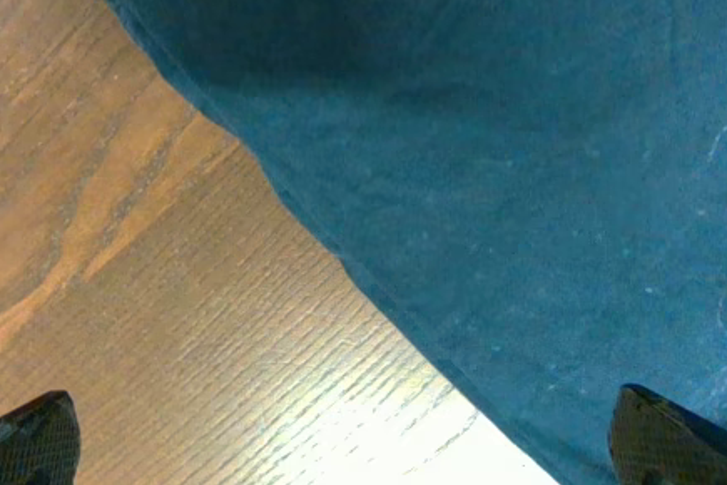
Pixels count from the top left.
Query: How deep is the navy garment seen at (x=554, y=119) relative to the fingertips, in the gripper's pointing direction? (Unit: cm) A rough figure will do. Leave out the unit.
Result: 15
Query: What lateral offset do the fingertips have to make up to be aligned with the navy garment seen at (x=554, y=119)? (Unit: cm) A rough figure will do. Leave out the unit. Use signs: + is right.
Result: +9
